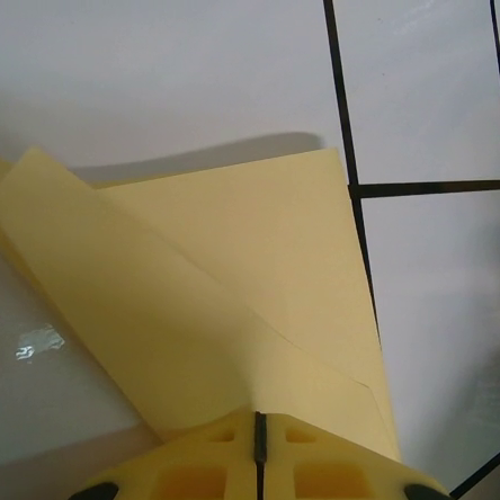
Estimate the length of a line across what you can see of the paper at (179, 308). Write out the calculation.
Physical span: about 5.0 cm
Opposite edges: (179, 176), (179, 430)
Span in pixels = 430 - 176 = 254 px
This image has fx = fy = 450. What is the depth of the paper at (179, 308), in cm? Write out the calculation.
Depth = focal length * physical span / span in pixels = 450 * 5.0 / 254 = 8.9 cm
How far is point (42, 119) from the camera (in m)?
0.076
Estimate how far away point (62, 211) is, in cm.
7.6
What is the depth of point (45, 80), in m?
0.077
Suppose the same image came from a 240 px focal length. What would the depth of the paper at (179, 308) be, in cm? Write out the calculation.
Depth = focal length * physical span / span in pixels = 240 * 5.0 / 254 = 4.7 cm
